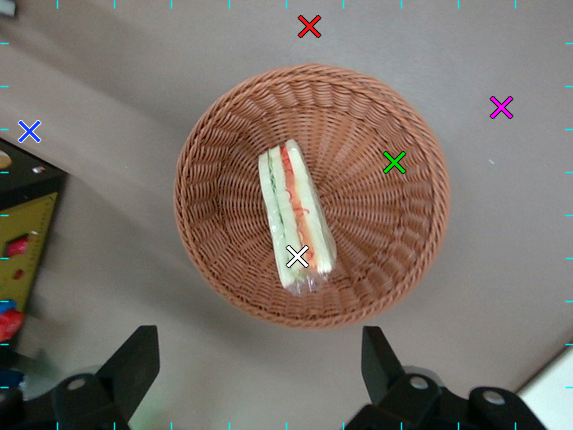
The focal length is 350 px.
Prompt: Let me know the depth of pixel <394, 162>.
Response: 38.9 cm

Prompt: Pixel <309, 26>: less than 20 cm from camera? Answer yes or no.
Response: No

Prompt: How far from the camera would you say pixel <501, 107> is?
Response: 36.9 cm

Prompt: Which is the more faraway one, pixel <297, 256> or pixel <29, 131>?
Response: Pixel <29, 131>

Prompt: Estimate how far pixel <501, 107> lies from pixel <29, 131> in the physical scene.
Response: 55.3 cm

